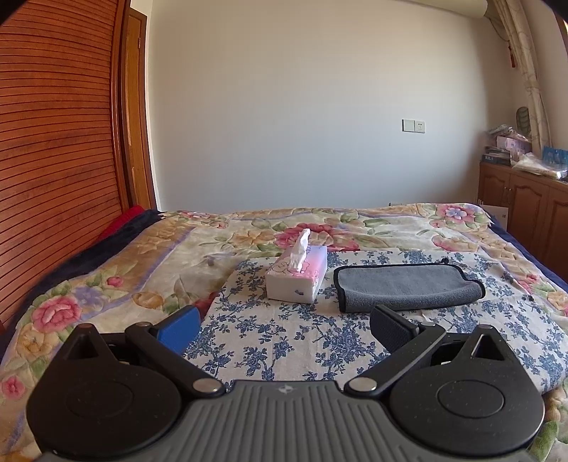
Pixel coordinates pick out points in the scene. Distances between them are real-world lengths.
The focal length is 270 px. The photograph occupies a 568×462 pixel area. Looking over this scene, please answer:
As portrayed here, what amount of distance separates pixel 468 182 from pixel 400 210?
115.6 cm

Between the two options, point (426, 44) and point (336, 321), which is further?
point (426, 44)

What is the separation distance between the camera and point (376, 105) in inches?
60.33

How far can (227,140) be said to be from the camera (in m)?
1.73

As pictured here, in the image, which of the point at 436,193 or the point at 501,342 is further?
the point at 436,193

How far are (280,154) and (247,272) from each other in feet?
4.32

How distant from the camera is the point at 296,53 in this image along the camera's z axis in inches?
56.95

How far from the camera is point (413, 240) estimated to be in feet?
2.55

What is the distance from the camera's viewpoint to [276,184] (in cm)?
182.1

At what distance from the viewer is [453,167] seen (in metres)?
1.61

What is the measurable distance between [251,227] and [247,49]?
4.575 feet

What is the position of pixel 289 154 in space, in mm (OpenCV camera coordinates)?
(18, -623, 1732)

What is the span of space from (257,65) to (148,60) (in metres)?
0.92

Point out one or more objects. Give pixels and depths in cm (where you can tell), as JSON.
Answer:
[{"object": "floral bedspread", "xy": [106, 284], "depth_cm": 53.0}, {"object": "blue-flowered cloth", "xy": [291, 330], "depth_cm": 40.6}, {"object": "slatted wooden wardrobe", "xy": [53, 160]}]

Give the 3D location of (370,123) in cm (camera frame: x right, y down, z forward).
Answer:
(56.4, -83.0, 158.6)

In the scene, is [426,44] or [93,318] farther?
[426,44]

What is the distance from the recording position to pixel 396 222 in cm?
93.3

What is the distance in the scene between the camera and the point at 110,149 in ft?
2.53
